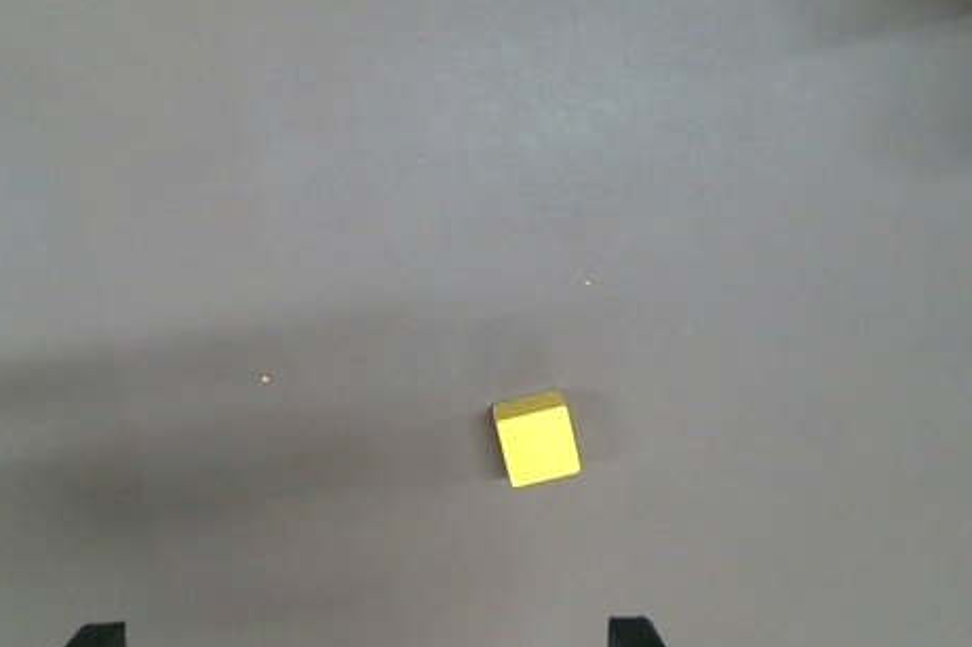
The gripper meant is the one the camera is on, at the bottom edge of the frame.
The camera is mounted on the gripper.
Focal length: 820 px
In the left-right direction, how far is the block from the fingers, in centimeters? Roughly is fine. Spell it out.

nine centimetres to the right

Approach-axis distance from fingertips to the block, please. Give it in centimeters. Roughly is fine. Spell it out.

thirty-nine centimetres

